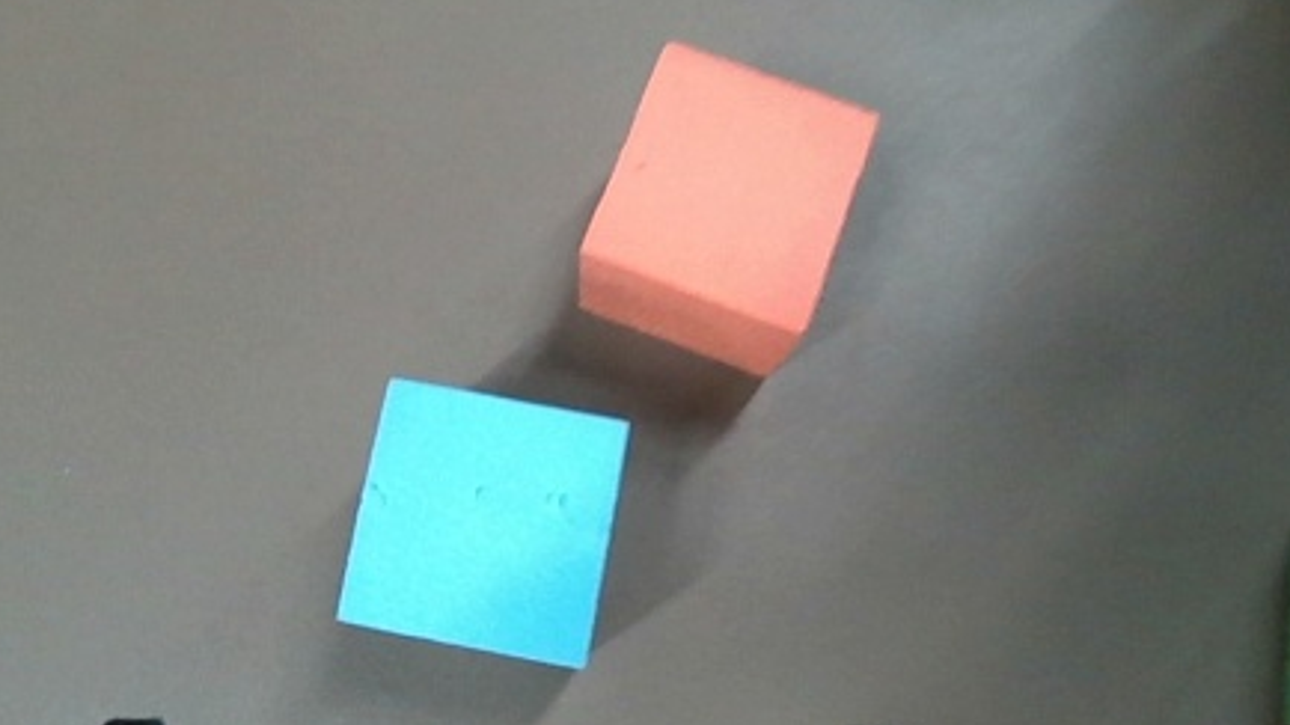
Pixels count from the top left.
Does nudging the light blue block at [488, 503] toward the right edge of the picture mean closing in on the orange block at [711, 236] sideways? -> yes
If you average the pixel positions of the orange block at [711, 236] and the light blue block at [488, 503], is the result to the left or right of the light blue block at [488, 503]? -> right
